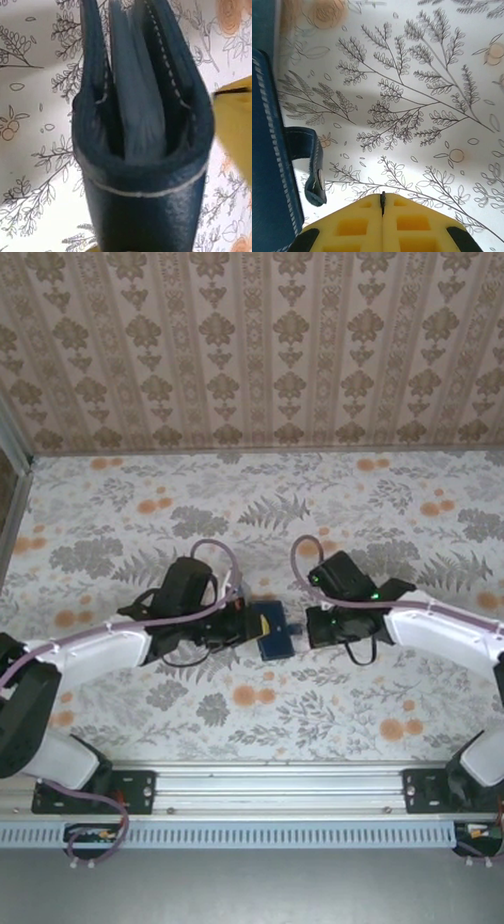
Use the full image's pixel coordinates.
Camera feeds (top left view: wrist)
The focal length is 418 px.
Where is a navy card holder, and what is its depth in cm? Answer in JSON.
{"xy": [142, 128], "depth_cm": 6.0}
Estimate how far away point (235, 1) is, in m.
0.300
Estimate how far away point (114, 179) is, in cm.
4.6
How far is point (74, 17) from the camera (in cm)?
18.2
